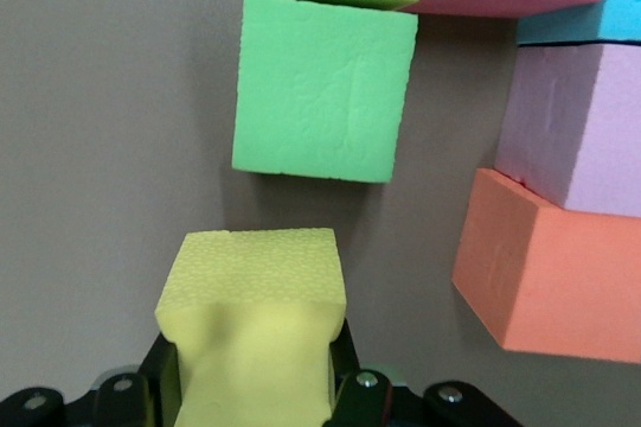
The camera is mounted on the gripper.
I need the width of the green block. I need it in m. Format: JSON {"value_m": 0.058}
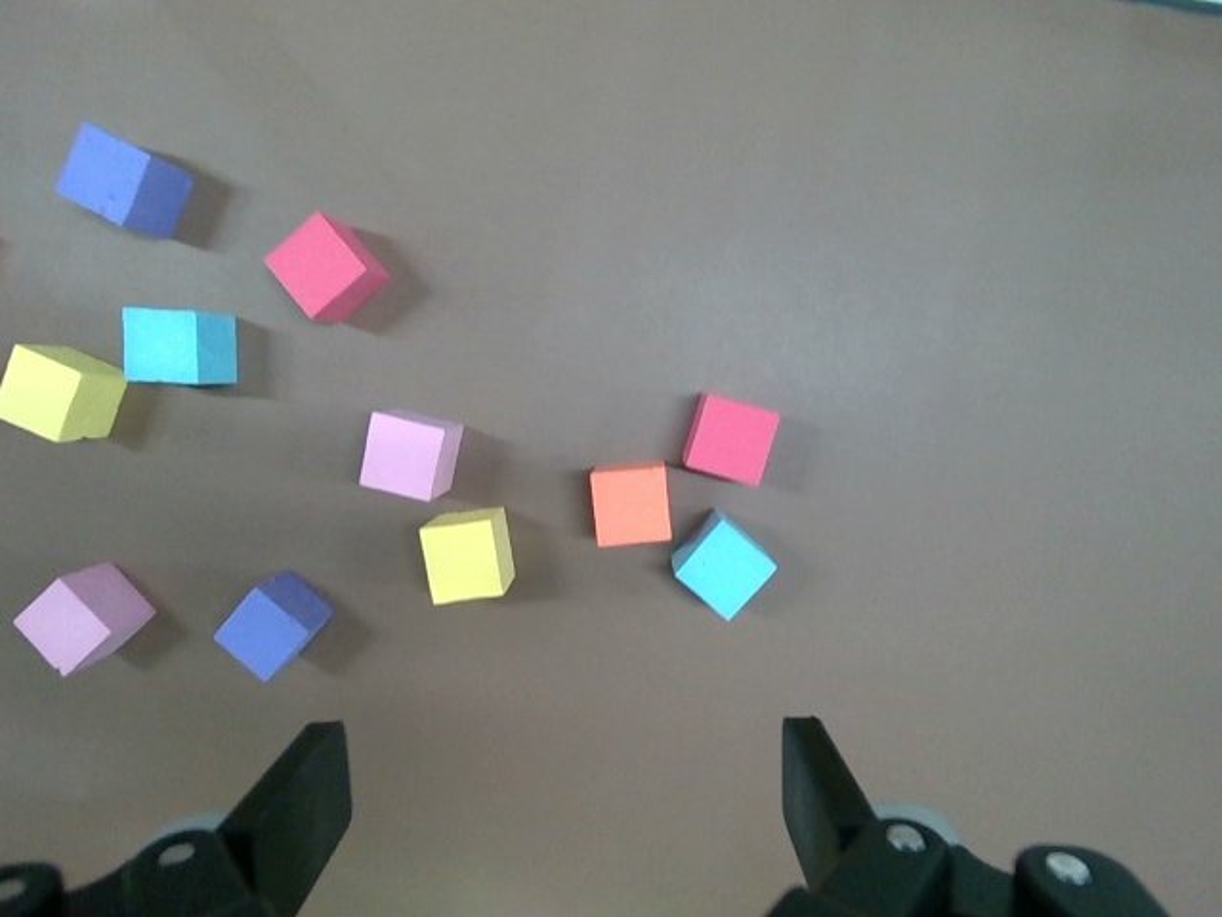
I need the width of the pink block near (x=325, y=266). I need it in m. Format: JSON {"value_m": 0.071}
